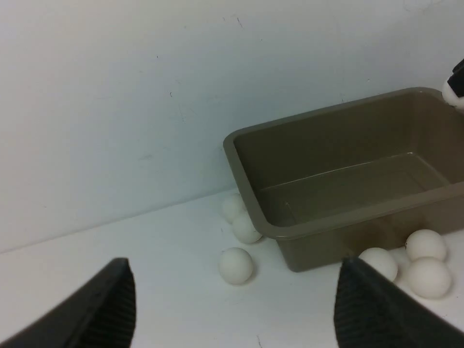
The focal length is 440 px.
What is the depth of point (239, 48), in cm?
55.2
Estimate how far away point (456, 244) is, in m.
0.529
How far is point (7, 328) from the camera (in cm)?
52.3
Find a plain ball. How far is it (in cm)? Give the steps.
Position in the image: (236, 267)
Endpoints: (236, 247), (236, 284)
Apparent span = 284 - 247 = 37 px
Physical span ~ 4.2 cm
Depth = focal length * physical span / apparent span = 440 * 4.2 / 37 = 49.9 cm
